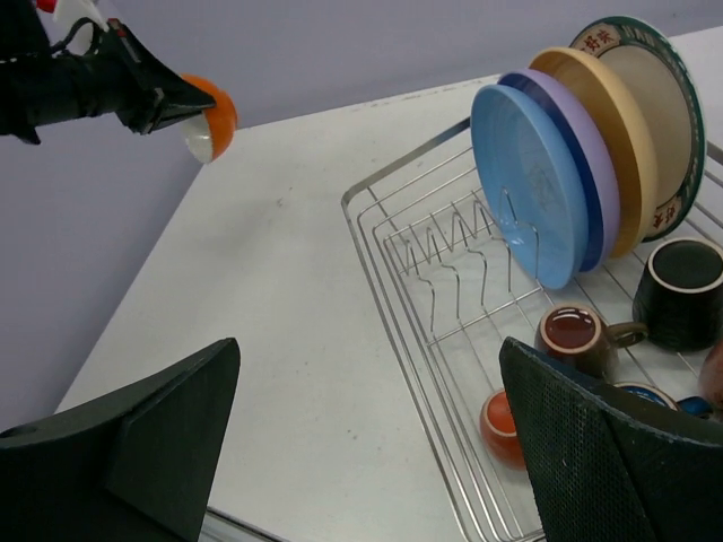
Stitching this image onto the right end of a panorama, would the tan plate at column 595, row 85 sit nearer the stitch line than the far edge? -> no
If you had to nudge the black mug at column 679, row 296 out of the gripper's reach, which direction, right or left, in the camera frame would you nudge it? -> right
